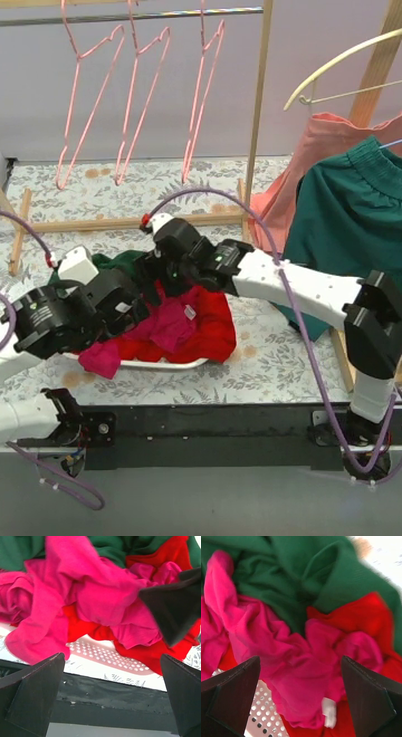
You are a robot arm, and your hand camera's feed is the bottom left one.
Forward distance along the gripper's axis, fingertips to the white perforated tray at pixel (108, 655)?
Roughly 4.1 in ahead of the tips.
